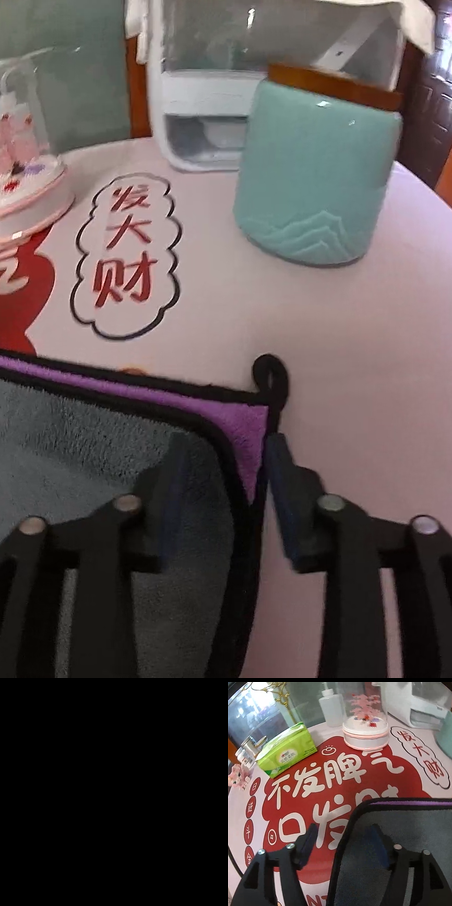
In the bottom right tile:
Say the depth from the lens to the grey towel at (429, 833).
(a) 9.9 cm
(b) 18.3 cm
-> a
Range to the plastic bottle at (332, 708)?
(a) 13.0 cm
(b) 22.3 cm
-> b
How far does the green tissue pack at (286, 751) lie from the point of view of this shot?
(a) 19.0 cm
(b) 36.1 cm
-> a
